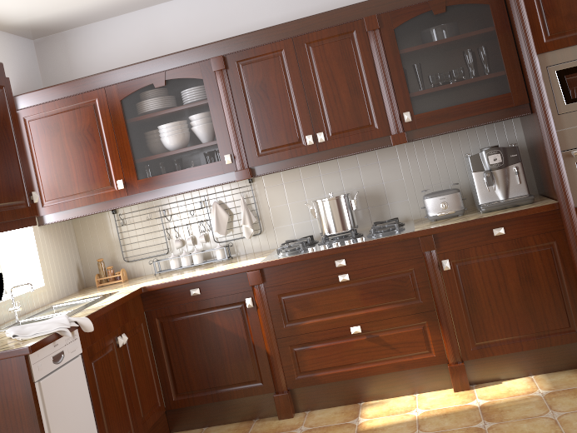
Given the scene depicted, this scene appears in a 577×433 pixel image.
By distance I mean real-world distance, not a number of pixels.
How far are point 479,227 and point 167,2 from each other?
2.30 metres

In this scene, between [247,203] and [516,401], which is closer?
[516,401]

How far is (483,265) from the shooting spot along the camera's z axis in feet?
12.2

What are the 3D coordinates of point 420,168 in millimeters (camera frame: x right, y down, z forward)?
(760, -280, 4303)

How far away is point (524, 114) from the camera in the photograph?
3763mm

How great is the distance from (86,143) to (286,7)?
56.5 inches

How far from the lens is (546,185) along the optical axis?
3.90 m

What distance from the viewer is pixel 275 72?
12.9ft

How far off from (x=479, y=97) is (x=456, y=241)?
2.44 ft

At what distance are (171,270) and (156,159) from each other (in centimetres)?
74

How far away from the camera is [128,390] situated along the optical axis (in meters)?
3.64

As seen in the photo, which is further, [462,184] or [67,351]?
[462,184]

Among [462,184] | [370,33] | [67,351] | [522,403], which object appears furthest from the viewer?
[462,184]

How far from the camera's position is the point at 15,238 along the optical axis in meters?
4.17

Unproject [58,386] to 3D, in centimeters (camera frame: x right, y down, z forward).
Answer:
(-92, 68, 298)

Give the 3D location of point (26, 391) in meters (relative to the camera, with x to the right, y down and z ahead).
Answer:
(-0.99, 0.66, 2.80)

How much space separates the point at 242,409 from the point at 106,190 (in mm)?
1414

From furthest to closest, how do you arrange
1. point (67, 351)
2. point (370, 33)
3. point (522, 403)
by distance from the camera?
point (370, 33) → point (522, 403) → point (67, 351)

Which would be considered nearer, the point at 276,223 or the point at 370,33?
the point at 370,33

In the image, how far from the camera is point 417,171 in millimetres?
4307

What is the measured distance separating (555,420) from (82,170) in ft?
8.85

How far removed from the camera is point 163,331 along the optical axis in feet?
13.2

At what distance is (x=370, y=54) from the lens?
3837 mm
